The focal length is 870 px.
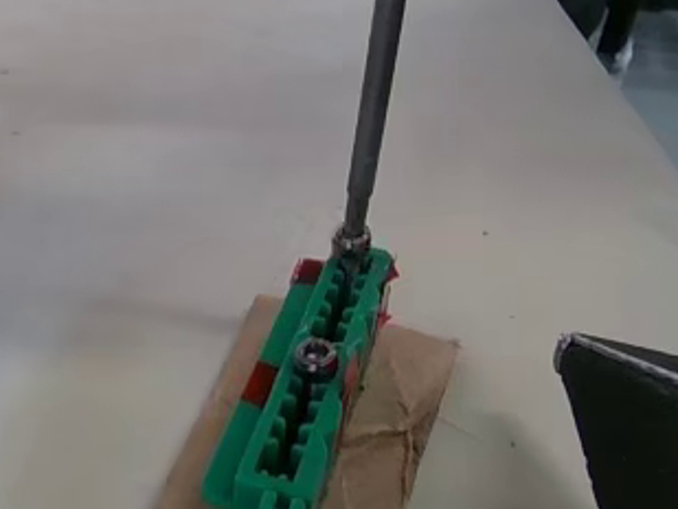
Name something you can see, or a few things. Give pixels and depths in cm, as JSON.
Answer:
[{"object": "green-topped block", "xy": [303, 417], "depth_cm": 9.5}]

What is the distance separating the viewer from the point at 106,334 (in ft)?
0.387

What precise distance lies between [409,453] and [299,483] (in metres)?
0.026

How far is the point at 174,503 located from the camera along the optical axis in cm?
9.6

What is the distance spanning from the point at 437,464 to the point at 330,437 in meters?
0.021

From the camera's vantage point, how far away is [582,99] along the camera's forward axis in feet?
0.629

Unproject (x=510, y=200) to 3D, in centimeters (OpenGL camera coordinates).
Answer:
(2.9, 0.9, -15.6)

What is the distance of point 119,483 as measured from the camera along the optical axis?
99mm

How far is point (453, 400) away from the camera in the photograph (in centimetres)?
11.6

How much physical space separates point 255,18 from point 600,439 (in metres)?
0.145

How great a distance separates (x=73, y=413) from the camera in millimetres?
106

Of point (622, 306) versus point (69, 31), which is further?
point (69, 31)

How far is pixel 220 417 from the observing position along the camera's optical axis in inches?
4.28

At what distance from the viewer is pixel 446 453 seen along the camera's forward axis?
0.358ft

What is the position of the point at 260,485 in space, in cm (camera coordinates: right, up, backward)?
(-0.8, -2.3, -8.4)

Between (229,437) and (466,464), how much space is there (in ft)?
0.104
